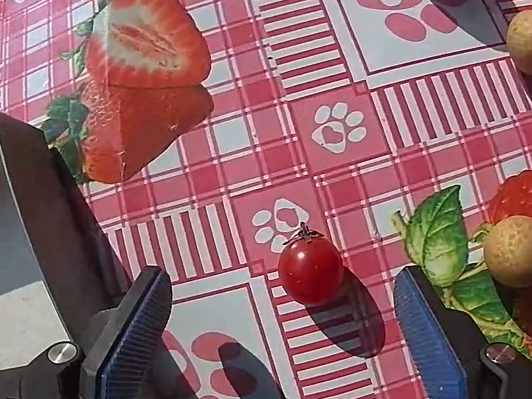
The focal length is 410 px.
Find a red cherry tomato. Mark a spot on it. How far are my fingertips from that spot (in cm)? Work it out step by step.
Where the fingertips would meet: at (281, 271), depth ≈ 13.1 cm
Red cherry tomato: at (309, 261), depth ≈ 11.8 cm
Ahead = object depth - fingertip depth = 11.8 - 13.1 = -1.3 cm
Right of the fingertips ≈ 0.8 cm
Down from the fingertips ≈ -0.6 cm
Total distance = √(ahead² + right² + down²) = √((-1.3)² + 0.8² + (-0.6)²) = 1.6 cm
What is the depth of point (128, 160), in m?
0.15
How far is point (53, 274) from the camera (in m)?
0.11
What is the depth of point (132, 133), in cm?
14.8
